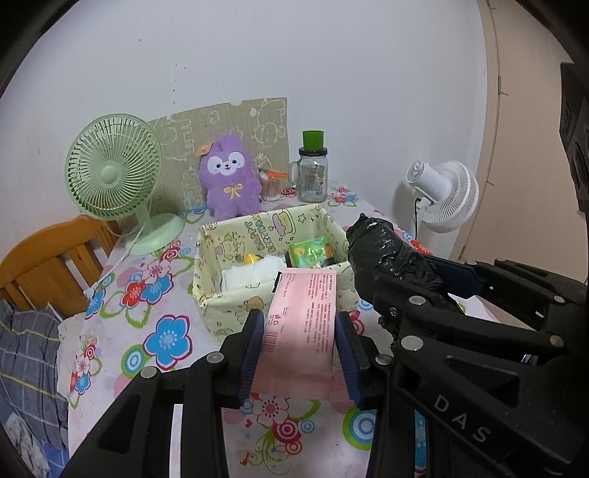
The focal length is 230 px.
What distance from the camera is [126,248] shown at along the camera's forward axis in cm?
45.0

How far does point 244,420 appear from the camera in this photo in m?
0.19

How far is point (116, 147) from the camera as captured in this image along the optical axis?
266 millimetres

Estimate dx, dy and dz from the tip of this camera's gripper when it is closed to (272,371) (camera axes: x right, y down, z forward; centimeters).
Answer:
(-1.2, 2.1, -3.0)

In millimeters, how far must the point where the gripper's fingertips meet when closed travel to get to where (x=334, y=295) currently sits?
26

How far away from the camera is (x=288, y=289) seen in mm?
140

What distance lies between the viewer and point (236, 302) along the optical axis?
0.712 ft

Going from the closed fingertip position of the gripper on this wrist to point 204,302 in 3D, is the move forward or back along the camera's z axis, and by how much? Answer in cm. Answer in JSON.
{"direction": "forward", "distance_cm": 7.5}

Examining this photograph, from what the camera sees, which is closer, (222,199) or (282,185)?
(222,199)

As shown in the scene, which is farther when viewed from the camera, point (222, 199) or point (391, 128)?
point (391, 128)

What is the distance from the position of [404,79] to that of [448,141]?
401 millimetres

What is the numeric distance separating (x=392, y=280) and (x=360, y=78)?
73.3 centimetres

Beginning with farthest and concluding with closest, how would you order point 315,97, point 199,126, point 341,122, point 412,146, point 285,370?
point 412,146
point 341,122
point 315,97
point 199,126
point 285,370

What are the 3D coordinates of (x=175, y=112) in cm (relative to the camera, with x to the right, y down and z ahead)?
(-31.3, -37.3, 43.2)

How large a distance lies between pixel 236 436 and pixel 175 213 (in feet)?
1.98

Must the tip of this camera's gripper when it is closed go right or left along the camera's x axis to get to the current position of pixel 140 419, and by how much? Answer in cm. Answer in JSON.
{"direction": "left", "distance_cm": 4.5}

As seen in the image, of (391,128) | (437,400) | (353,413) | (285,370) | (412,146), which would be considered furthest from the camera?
(412,146)

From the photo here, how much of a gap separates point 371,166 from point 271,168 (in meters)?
0.37

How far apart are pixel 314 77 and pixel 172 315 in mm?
679

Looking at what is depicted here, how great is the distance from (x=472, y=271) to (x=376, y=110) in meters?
0.74

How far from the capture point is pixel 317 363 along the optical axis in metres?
0.10

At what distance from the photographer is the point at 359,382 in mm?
66

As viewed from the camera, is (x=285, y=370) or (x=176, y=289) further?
(x=176, y=289)

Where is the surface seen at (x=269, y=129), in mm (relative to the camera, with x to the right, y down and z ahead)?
(-76, -354, 556)

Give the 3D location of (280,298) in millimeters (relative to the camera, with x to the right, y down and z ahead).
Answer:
(-10, 25, 135)

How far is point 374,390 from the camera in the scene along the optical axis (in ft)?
0.20

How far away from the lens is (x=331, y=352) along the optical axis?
0.347 ft
